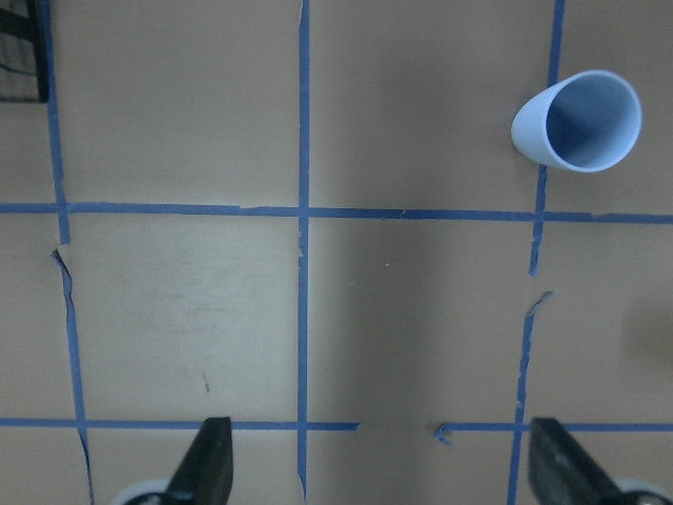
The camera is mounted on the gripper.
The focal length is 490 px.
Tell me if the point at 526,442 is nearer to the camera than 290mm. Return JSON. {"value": false}
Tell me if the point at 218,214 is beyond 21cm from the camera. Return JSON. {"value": true}
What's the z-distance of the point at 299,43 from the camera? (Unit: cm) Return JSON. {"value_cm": 46.0}
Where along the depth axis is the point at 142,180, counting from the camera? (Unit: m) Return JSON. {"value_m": 0.479}
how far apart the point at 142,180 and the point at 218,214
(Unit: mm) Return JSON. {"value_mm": 80}
